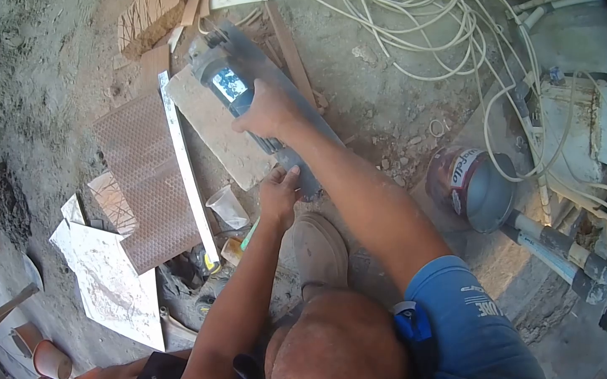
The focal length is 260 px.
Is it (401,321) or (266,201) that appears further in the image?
(266,201)

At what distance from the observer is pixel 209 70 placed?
37.3 centimetres

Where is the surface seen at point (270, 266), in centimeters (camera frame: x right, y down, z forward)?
(-5.1, 12.2, 39.3)

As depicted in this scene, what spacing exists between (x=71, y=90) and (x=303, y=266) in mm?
903

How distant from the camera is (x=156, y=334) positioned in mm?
621

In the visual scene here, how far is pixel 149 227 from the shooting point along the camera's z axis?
1.729 ft

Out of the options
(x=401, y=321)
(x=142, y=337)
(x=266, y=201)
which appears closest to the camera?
(x=401, y=321)

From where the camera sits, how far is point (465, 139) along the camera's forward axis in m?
0.503

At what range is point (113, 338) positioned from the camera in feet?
2.215

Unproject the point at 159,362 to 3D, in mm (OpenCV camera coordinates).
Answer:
(-224, 277, 295)

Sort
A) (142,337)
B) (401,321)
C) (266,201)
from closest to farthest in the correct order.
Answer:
(401,321), (266,201), (142,337)

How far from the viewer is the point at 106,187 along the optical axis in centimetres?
51.6

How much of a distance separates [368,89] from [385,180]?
11.67 inches

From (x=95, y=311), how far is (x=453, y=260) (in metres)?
1.077

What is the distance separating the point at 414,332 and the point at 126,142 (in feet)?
2.125

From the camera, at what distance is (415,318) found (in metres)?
0.195

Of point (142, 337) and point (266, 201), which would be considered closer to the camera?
point (266, 201)

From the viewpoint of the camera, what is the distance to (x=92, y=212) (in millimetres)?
611

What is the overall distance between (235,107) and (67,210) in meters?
0.751

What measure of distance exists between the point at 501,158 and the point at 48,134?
1.327 meters

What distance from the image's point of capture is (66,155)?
1.934 ft

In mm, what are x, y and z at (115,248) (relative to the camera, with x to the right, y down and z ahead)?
(-553, 166, 598)
